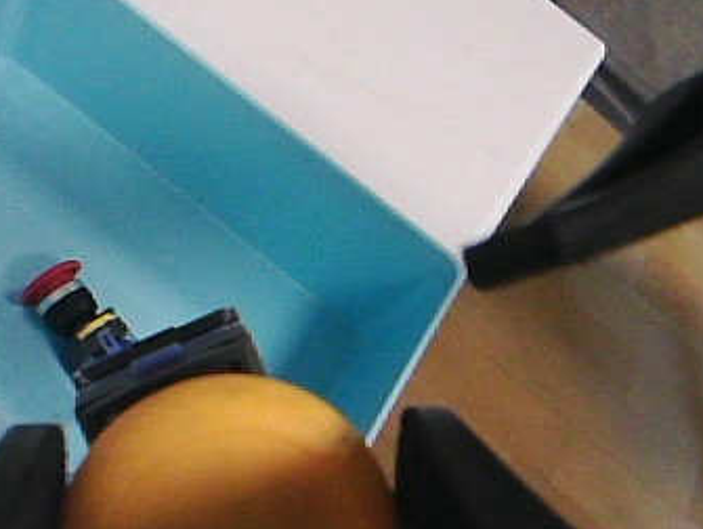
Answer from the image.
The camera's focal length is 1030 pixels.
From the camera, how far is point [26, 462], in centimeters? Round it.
10cm
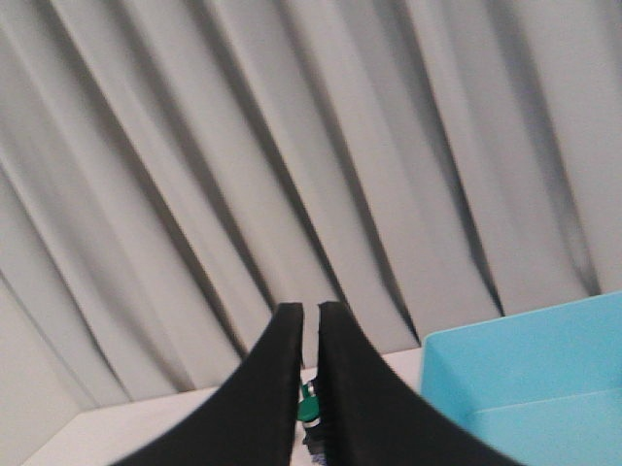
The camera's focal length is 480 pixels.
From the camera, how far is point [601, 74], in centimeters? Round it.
52cm
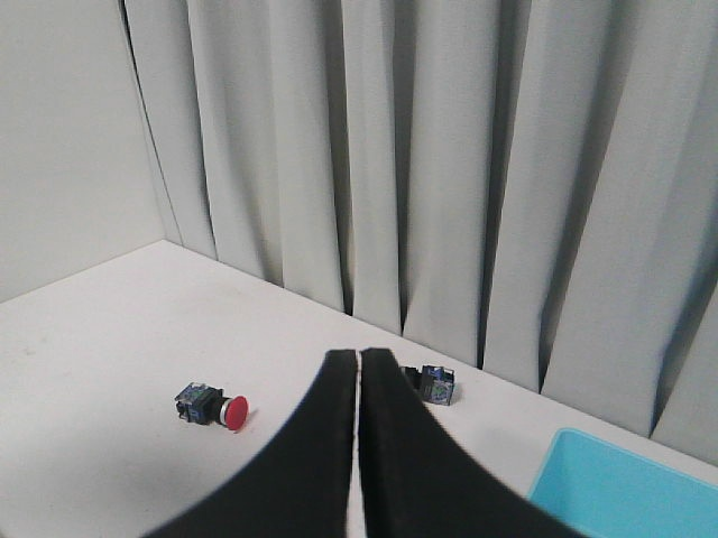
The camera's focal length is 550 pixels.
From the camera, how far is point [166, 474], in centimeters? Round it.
58cm
